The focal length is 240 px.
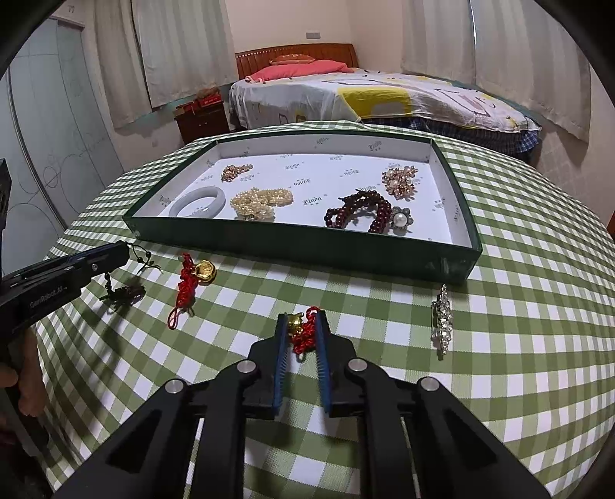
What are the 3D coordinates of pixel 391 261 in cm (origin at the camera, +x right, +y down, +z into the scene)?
(5.8, -0.1, 14.1)

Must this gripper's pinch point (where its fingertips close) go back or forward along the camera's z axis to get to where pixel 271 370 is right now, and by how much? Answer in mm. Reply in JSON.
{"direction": "back", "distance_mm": 52}

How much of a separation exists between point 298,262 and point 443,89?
1.131 meters

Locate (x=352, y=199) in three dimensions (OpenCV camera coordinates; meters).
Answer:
(0.045, -0.055, 0.192)

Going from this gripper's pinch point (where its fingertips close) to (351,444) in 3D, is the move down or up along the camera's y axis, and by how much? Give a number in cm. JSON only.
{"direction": "down", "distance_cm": 5.1}

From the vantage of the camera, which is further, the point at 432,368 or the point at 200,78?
the point at 200,78

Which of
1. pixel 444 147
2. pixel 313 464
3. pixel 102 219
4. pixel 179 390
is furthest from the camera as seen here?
pixel 102 219

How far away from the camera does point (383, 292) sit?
0.477 ft

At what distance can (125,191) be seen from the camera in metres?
0.378

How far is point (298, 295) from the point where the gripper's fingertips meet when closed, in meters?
0.029

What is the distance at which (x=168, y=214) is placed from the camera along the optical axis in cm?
23.9

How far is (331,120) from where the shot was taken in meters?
0.494

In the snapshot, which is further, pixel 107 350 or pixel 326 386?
pixel 107 350

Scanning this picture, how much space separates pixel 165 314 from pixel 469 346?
209 millimetres

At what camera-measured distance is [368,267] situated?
0.153m

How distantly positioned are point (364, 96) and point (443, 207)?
43.8 centimetres

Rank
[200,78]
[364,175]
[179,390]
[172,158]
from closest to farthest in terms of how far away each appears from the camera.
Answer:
1. [179,390]
2. [364,175]
3. [172,158]
4. [200,78]

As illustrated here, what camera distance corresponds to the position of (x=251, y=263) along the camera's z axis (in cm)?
17.9

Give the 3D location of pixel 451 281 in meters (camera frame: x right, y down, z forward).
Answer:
(0.104, 0.012, 0.137)

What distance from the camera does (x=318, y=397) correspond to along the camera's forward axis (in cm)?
10.7

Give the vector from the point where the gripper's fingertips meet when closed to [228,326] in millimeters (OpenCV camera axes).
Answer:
(-47, 4, 14)

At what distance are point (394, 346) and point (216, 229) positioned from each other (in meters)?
0.146

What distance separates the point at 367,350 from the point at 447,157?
0.312 m

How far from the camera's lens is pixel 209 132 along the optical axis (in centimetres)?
181.2

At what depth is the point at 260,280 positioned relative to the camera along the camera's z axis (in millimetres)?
166

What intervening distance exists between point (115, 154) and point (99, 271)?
2.666m

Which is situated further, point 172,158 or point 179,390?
point 172,158
